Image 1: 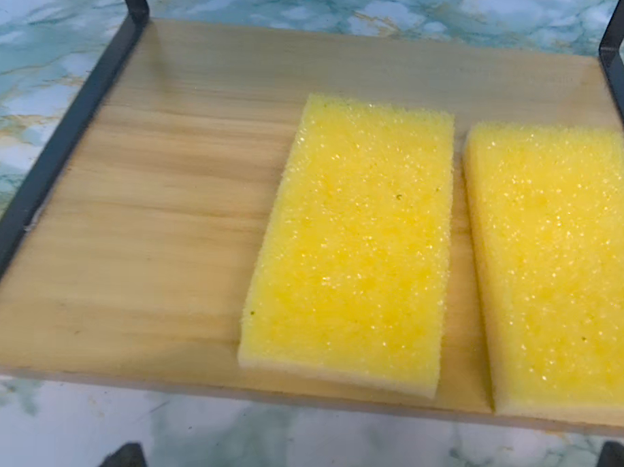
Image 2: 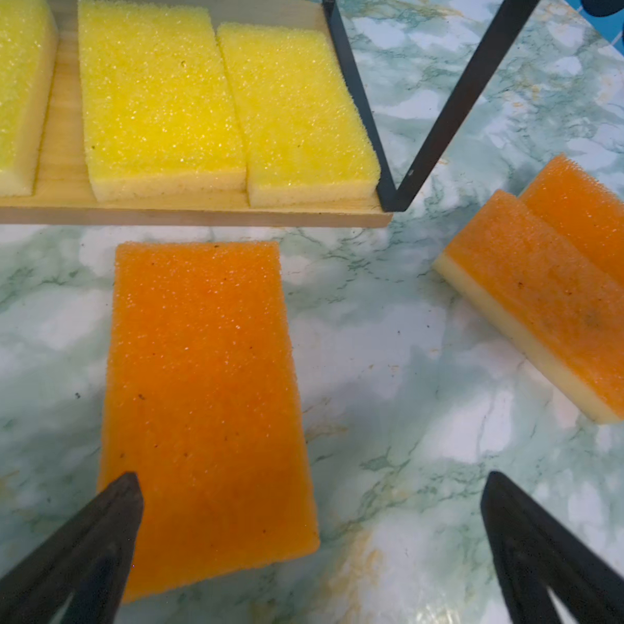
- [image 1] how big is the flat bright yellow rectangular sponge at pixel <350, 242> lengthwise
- Looks like 11.5 centimetres.
